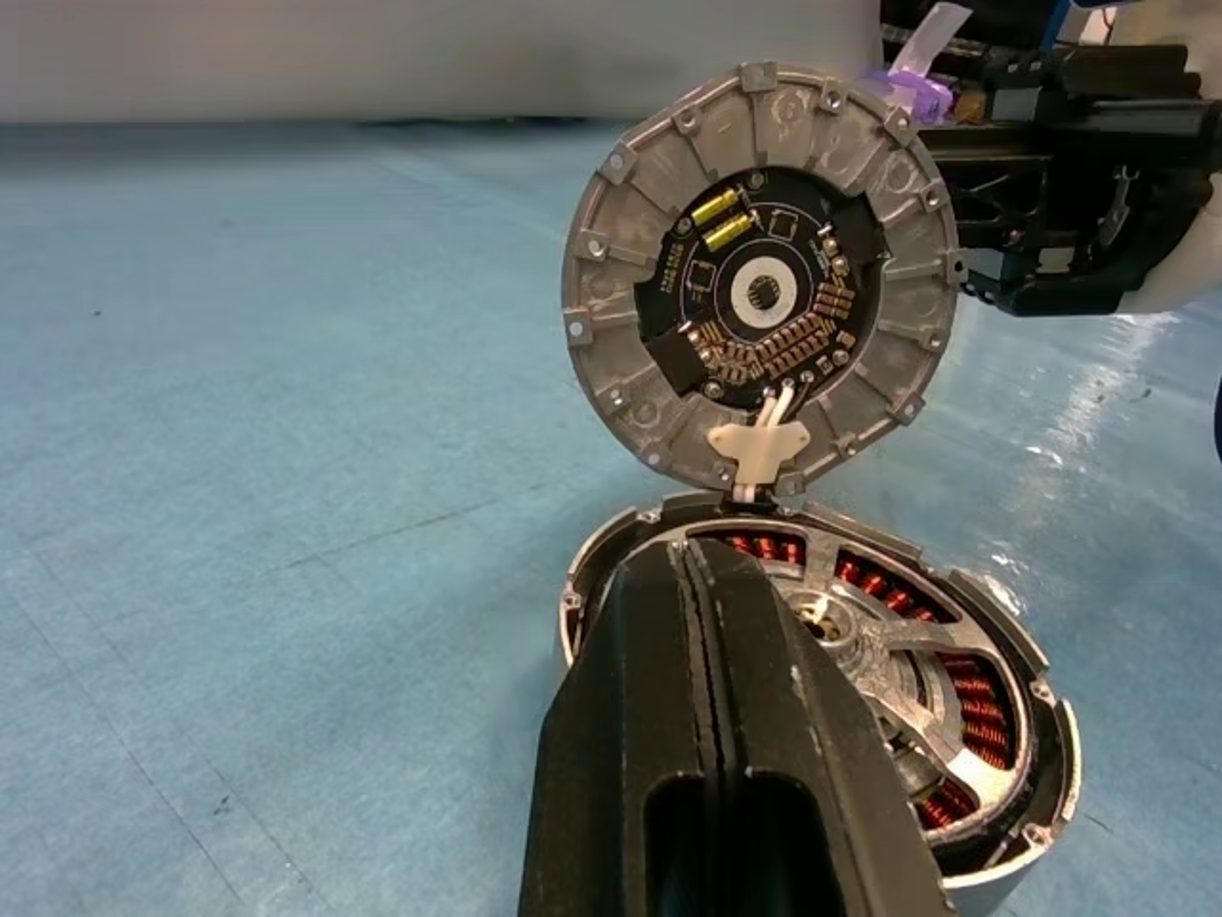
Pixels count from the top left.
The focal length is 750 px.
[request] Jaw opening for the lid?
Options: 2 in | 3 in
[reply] 3 in
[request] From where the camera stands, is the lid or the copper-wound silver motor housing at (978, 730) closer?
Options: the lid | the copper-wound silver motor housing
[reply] the copper-wound silver motor housing
